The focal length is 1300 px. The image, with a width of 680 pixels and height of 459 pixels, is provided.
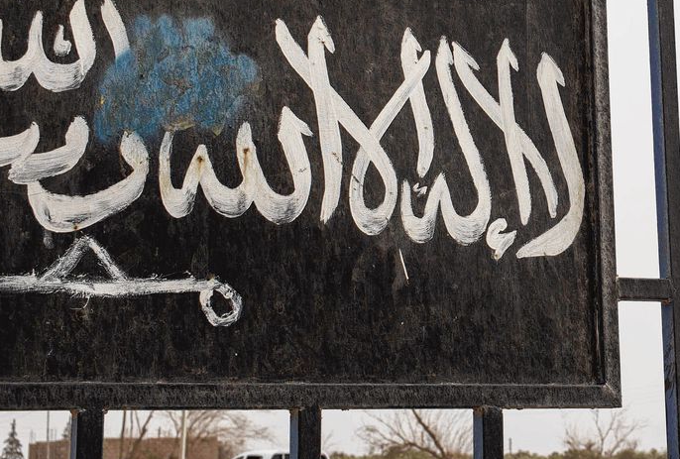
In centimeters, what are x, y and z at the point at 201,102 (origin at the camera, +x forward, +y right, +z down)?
(371, -39, -36)

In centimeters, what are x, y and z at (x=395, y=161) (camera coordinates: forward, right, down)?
(393, 17, -21)

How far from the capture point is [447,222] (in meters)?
3.95

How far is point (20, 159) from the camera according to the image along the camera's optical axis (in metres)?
3.50

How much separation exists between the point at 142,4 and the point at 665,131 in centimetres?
178

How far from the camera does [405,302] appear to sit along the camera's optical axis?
3859 mm

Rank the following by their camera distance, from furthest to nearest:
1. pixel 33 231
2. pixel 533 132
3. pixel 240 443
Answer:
pixel 240 443 → pixel 533 132 → pixel 33 231

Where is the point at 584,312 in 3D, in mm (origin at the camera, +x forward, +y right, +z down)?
(4105, 781, 266)

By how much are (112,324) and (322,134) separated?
2.75 ft

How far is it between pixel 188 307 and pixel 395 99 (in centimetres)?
92

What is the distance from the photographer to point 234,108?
12.3 feet

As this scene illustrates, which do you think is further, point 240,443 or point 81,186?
point 240,443

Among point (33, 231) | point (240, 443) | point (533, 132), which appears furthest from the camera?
point (240, 443)

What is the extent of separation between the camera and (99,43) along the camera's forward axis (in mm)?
3642

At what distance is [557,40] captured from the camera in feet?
13.9

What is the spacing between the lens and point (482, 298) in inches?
156

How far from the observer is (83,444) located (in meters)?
3.47

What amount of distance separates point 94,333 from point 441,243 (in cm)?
108

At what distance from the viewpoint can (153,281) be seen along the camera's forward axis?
3570 mm

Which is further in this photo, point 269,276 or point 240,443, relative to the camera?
point 240,443

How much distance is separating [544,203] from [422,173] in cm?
44

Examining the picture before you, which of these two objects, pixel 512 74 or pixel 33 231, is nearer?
pixel 33 231

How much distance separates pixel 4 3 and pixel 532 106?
5.39ft
